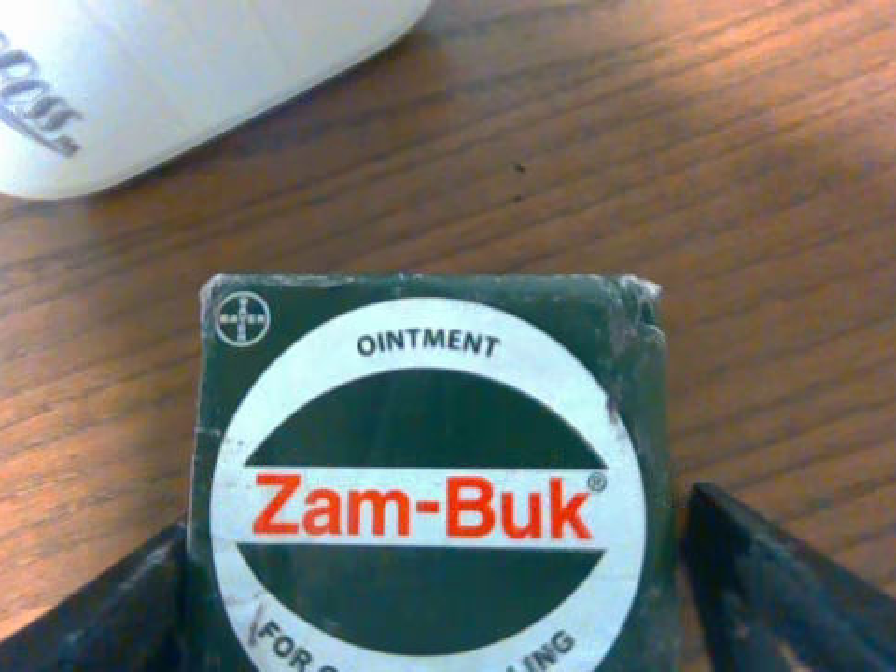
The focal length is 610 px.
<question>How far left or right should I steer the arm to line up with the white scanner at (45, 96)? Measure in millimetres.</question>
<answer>From here, 55 mm to the left.</answer>
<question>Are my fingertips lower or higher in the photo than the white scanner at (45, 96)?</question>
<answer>In the photo, the fingertips appear lower than the white scanner at (45, 96).</answer>
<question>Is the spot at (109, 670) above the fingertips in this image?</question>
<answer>No.</answer>
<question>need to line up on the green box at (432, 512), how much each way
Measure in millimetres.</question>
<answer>1 mm to the left and 18 mm up, then it's aligned.</answer>
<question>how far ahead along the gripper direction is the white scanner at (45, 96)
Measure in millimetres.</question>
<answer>Roughly 18 mm ahead of the tips.</answer>
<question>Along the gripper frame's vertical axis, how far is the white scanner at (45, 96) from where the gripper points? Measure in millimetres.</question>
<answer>66 mm up relative to the gripper axis.</answer>
